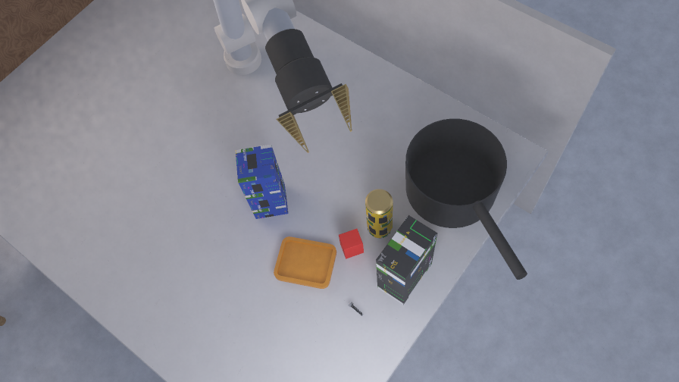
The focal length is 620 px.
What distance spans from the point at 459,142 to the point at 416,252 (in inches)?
13.91

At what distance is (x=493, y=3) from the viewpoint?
1336 mm

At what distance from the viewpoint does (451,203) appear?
51.81 inches

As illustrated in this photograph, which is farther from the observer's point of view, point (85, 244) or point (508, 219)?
point (508, 219)

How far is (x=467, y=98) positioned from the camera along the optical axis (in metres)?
1.678

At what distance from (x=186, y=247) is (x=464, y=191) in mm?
606

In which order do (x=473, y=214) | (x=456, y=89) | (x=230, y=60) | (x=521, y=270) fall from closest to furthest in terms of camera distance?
(x=521, y=270) → (x=473, y=214) → (x=230, y=60) → (x=456, y=89)

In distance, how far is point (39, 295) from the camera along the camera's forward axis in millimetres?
1944

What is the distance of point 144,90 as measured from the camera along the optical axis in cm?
150.9

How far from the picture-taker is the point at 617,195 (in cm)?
195.1

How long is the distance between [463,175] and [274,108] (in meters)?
0.465

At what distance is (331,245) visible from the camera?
128.5 centimetres

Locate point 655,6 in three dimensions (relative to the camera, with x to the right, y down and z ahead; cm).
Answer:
(115.6, -67.4, 226.3)

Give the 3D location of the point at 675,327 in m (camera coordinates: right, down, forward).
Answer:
(0.956, 0.389, 1.762)

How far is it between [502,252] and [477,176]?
25.6cm

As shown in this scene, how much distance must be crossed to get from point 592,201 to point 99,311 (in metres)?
1.469

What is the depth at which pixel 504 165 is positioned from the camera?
123.5 cm

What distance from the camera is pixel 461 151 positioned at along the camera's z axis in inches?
53.86

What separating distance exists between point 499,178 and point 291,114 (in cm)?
49.5

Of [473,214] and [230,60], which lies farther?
[230,60]

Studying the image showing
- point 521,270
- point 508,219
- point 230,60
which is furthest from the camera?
point 508,219

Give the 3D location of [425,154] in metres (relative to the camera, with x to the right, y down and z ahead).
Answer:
(0.191, -0.081, 1.372)

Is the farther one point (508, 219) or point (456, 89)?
point (508, 219)
